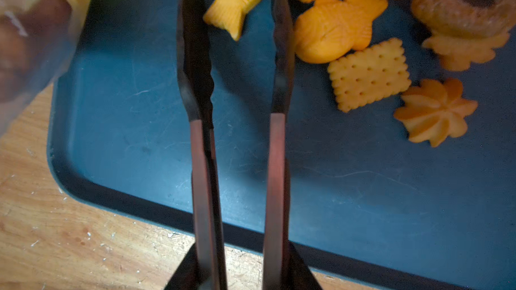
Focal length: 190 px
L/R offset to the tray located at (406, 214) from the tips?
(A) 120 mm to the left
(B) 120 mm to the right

(B)

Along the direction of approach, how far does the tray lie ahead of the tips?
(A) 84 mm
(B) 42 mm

(B)

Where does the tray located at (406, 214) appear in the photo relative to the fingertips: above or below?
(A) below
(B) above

(B)

